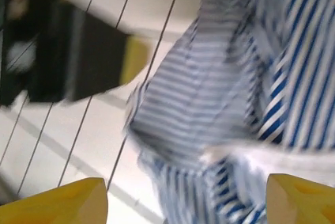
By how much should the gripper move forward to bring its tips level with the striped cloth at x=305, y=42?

approx. 18.1 centimeters

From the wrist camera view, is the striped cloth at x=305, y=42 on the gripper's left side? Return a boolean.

false

